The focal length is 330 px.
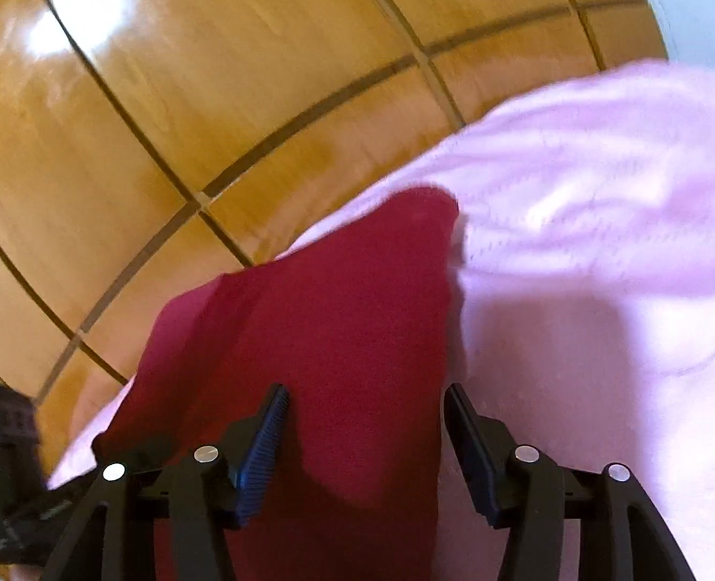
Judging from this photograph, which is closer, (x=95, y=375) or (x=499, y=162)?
(x=499, y=162)

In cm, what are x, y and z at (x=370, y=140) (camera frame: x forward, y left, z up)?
(44.2, -1.8, 21.5)

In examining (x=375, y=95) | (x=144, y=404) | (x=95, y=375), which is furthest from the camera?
(x=95, y=375)

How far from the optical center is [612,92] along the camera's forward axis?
10.76 inches

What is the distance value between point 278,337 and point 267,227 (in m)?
0.34

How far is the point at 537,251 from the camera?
0.569ft

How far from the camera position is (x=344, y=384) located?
0.13m

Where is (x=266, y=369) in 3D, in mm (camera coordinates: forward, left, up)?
(156, 45, -39)

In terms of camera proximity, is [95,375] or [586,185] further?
[95,375]

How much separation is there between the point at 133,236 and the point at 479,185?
48.2cm

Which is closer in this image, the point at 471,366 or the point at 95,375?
the point at 471,366

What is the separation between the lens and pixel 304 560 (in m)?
0.08

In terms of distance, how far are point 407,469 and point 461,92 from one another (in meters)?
0.51

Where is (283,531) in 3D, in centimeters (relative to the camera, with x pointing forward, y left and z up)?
(9.1, 2.7, -8.4)

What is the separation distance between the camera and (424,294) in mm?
158

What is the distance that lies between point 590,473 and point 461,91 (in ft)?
1.68

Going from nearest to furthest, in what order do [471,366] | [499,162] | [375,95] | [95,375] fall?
[471,366] → [499,162] → [375,95] → [95,375]

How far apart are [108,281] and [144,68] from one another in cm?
34.4

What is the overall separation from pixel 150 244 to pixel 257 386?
418mm

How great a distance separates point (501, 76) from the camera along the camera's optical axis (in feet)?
1.36

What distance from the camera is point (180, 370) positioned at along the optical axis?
0.18 metres

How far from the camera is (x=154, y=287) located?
0.47m

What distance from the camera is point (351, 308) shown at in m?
0.17
